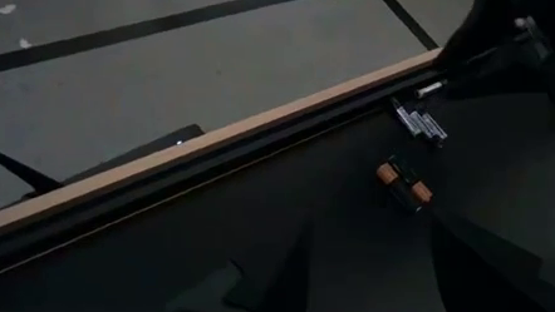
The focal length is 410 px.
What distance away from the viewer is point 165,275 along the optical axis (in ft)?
0.952

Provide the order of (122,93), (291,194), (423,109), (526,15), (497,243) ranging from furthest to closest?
(122,93) > (423,109) > (291,194) > (526,15) > (497,243)

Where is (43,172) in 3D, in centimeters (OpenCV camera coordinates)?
(-63.5, 4.5, 119.7)

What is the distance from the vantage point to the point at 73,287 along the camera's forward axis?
0.280 m

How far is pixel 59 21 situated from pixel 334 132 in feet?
4.790

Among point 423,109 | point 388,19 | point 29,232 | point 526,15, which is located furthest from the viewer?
point 388,19

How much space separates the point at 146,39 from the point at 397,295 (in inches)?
56.49

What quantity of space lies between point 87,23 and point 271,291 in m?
1.676

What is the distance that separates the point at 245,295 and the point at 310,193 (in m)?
0.276

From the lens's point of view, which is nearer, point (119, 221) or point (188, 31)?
point (119, 221)

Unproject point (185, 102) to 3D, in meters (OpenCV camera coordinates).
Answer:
(-0.298, -0.178, 1.388)

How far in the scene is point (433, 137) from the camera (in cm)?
37.6

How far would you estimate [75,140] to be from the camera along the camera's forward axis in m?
1.258

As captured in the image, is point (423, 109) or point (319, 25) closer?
point (423, 109)

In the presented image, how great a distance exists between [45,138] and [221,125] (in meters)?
0.495

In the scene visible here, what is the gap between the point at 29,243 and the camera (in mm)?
279

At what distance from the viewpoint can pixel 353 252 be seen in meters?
0.315

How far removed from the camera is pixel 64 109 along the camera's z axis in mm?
1313

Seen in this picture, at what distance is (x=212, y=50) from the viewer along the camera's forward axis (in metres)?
1.531

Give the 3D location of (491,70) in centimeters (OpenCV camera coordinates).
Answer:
(14.9, -6.0, 26.5)

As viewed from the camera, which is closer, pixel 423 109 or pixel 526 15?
pixel 526 15

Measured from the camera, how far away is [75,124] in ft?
4.234

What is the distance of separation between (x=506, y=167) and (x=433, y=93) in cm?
10.6
